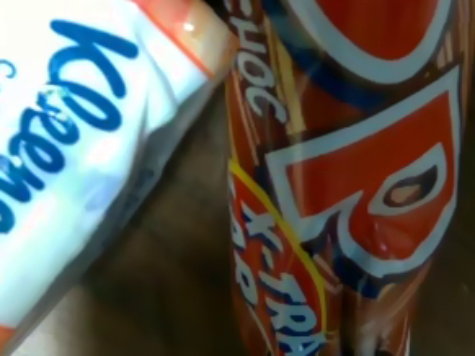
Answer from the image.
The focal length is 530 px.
Is point column 452, row 310 nearer the camera than the snack wrapper at pixel column 343, row 164 is?
No.
Tell me how far into the scene point column 275, row 293 sits, measured from the camera.
Approximately 0.069 metres.
Judge whether point column 291, row 43 lies more than 0.02 metres away from the camera.
Yes.
Of point column 208, row 337 and point column 369, row 198, which sits deeper in the scene?
Point column 208, row 337.
